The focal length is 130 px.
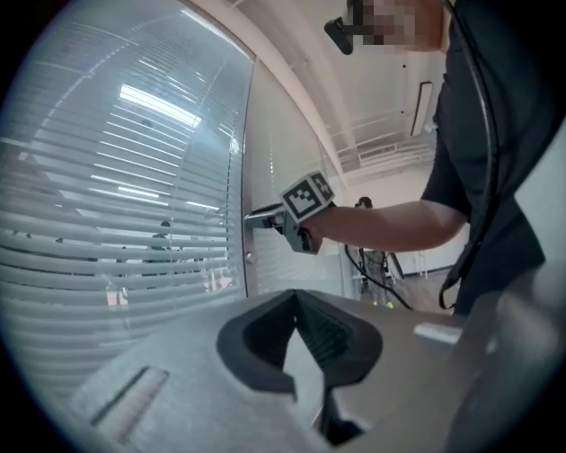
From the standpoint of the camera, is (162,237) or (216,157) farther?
(216,157)

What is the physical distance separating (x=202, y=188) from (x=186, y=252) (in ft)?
0.486

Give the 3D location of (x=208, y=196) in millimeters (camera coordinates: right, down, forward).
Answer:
(-176, -71, 296)

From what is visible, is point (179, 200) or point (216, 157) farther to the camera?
point (216, 157)

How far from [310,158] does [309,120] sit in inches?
24.13

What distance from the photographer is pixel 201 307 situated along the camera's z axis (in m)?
0.235

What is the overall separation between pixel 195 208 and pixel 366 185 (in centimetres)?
346.5

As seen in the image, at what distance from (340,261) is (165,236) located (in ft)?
4.011

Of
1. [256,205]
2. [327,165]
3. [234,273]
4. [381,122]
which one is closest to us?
[234,273]

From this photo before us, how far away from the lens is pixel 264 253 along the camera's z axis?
0.417 m

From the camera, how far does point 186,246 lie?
0.240m

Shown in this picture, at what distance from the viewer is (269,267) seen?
0.426m

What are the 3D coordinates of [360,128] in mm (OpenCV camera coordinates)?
(1541, -1946, 2115)

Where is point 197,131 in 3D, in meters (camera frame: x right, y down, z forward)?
(-0.223, -0.244, 0.274)

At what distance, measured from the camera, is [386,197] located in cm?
254.8

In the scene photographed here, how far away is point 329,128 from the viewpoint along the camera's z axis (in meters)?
2.183

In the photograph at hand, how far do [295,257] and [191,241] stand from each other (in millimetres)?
400

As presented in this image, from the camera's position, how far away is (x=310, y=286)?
62.6cm

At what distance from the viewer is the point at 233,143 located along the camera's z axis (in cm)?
37.3

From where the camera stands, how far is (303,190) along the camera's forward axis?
210 millimetres

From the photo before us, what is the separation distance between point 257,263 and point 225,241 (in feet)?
0.385

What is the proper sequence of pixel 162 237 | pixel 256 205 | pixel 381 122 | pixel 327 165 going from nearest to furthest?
1. pixel 162 237
2. pixel 256 205
3. pixel 327 165
4. pixel 381 122
